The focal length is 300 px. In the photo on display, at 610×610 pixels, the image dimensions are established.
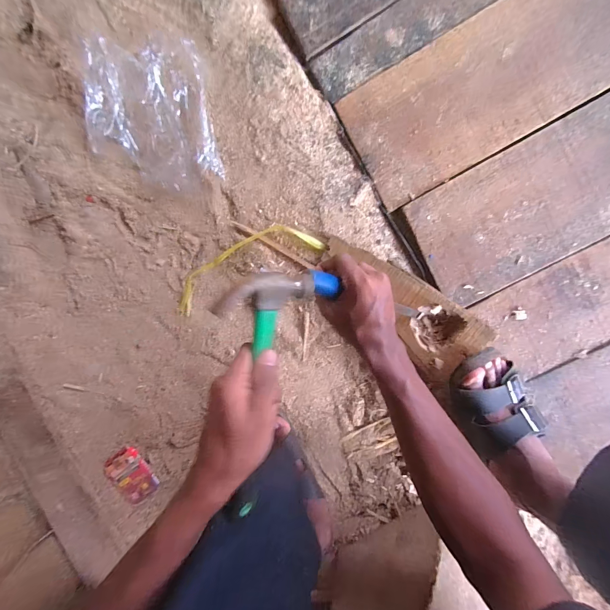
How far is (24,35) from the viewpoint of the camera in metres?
0.51

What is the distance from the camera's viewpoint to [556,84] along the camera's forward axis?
1.433ft

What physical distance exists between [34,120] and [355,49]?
22.06 inches

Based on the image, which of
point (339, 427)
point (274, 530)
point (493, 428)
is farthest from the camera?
point (339, 427)

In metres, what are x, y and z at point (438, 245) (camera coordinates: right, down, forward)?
(0.208, -0.092, 0.472)

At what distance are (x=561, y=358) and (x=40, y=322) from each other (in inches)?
35.48

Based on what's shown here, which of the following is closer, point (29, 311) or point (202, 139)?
point (202, 139)

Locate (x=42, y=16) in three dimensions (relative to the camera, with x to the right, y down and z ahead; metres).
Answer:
(-0.434, -0.477, 0.503)

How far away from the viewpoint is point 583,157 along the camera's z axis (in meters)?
0.45

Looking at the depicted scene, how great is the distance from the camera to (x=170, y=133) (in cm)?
50.4

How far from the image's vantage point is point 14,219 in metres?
0.54

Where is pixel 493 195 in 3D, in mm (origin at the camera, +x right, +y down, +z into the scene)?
(284, -166, 458)

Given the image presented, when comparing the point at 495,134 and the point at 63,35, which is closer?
the point at 495,134

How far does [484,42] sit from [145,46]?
0.51m

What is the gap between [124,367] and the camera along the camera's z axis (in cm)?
56.6

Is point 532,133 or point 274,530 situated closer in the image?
point 274,530

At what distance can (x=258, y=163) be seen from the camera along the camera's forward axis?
48.8 centimetres

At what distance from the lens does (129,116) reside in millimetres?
500

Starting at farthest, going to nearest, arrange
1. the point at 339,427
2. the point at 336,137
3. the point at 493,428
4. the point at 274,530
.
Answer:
the point at 339,427 → the point at 336,137 → the point at 493,428 → the point at 274,530

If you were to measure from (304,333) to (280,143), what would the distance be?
0.31 meters

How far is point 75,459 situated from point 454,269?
74.5cm

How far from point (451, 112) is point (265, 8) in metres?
0.33

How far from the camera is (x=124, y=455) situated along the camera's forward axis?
0.57 meters
